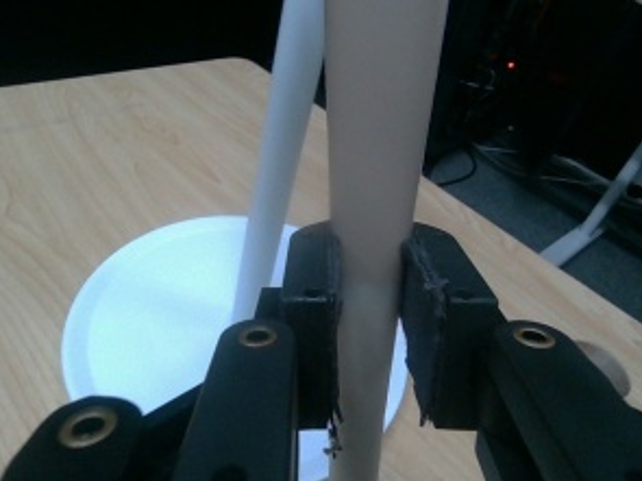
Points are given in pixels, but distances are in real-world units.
distance from pixel (223, 377) to pixel (27, 388) is roughly 24.6 centimetres
In this image, the depth of pixel (83, 301) is roughly 29.0 centimetres.
Of pixel (183, 190) and pixel (482, 112), the more distant from the viewpoint is pixel (482, 112).
The range from the camera to pixel (244, 279) is 26.6 centimetres.
Measured from the camera, the farther of pixel (351, 16) and pixel (27, 388) is pixel (27, 388).
From the lens, pixel (223, 377) is about 6.2 centimetres away.
Pixel (83, 301) and pixel (183, 190) sit about 14.3 centimetres from each other.
